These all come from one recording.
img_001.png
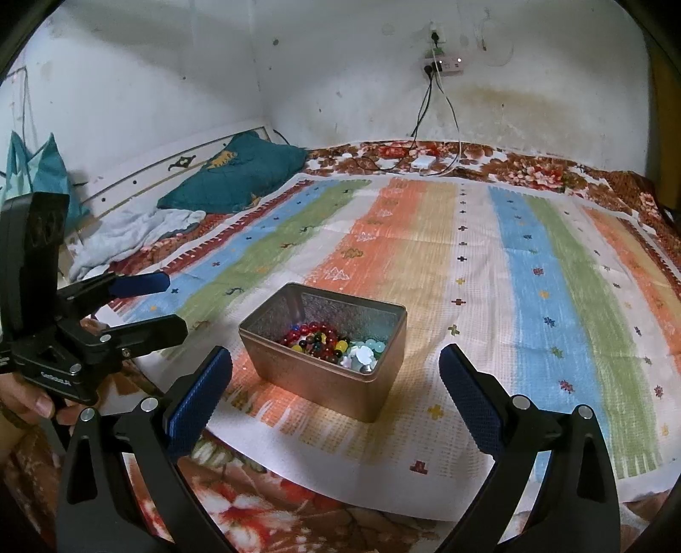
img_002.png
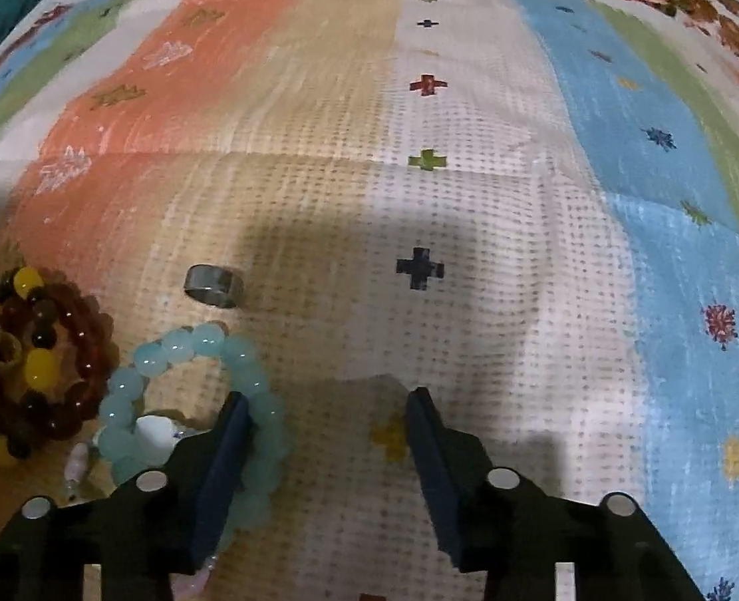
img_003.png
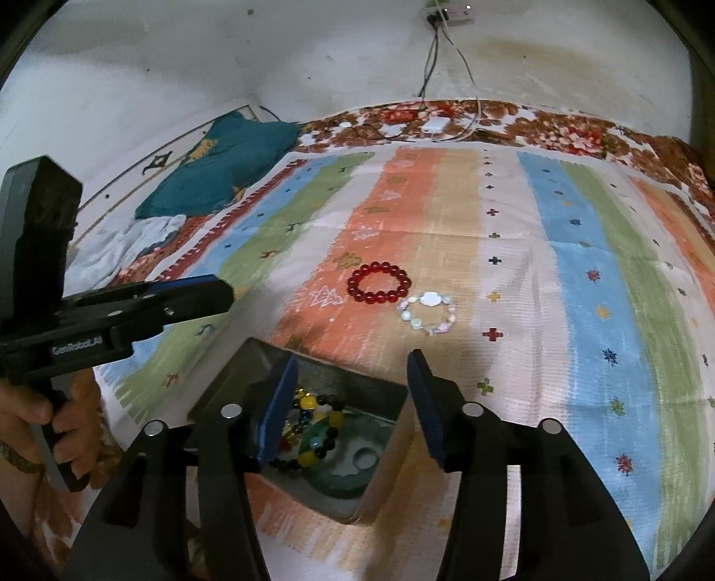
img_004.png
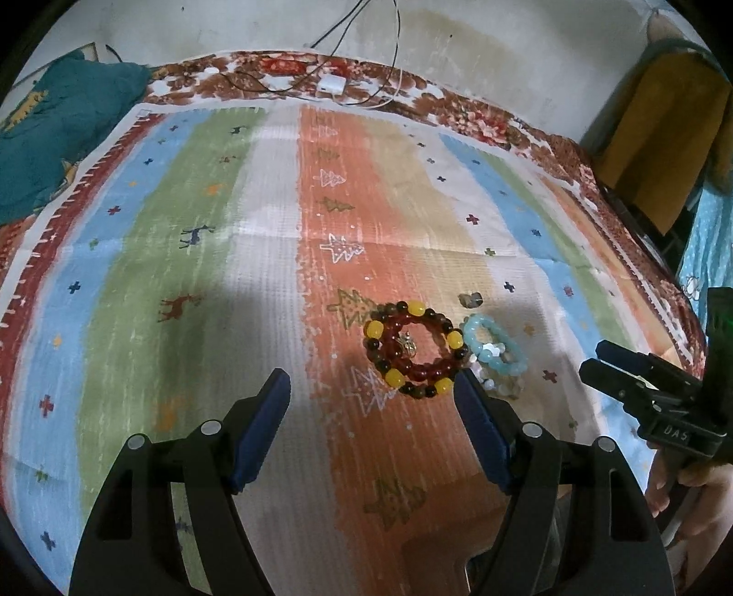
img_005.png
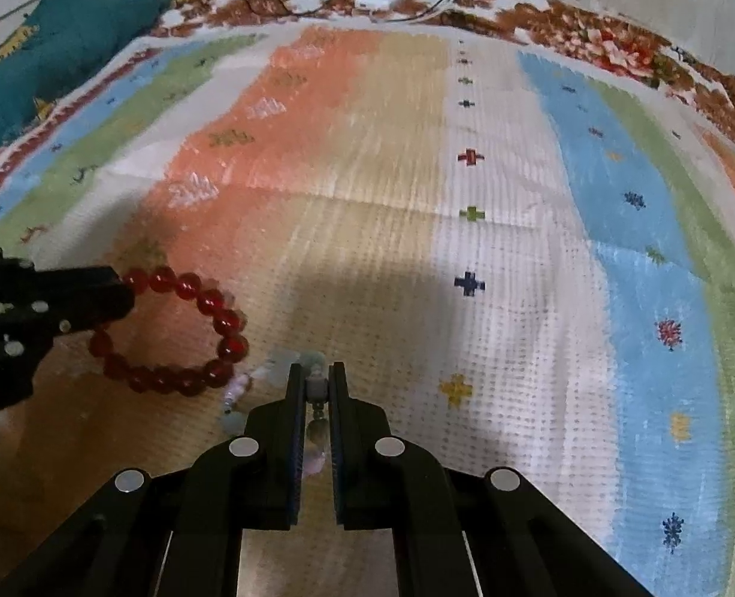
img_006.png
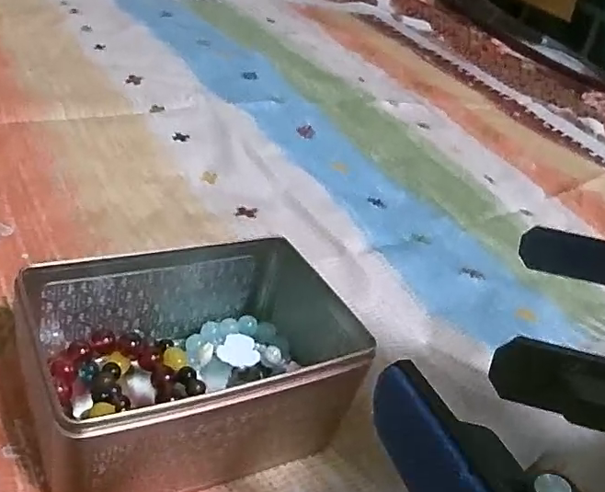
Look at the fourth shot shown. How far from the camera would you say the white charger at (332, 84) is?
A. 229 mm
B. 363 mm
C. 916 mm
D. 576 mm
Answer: D
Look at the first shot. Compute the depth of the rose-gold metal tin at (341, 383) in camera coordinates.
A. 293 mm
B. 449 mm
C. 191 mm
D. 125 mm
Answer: C
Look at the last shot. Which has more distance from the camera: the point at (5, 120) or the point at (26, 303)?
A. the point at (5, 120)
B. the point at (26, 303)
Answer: A
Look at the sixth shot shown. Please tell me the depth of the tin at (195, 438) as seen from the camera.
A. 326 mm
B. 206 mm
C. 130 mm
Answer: B
